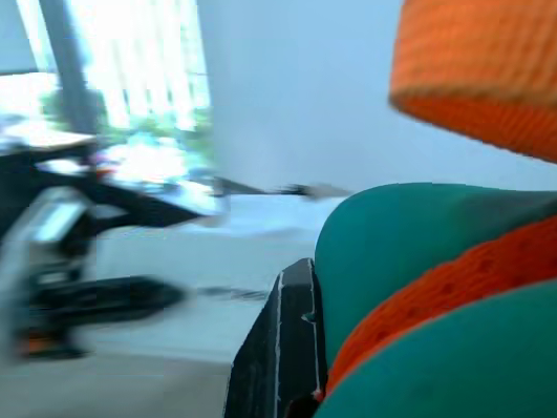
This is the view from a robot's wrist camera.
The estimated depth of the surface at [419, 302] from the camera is 6 cm.
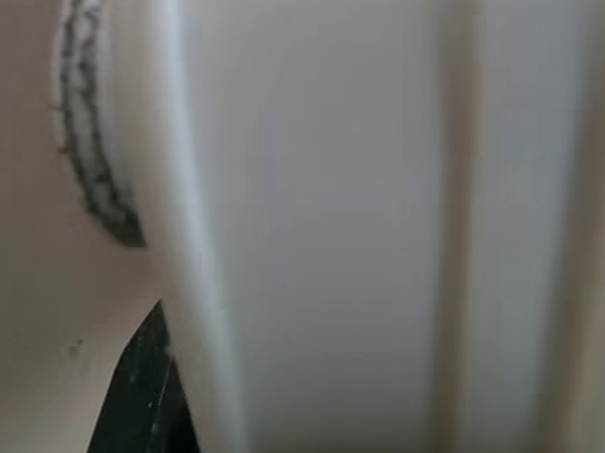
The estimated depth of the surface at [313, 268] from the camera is 5 cm.
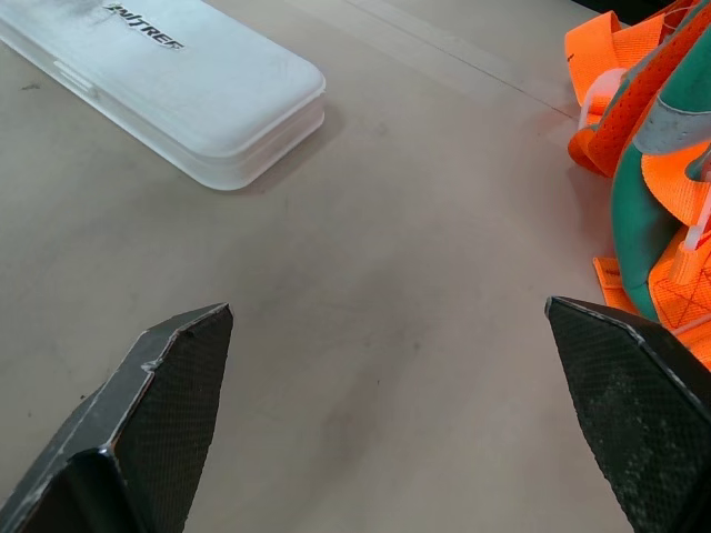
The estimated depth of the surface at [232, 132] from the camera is 18 cm.
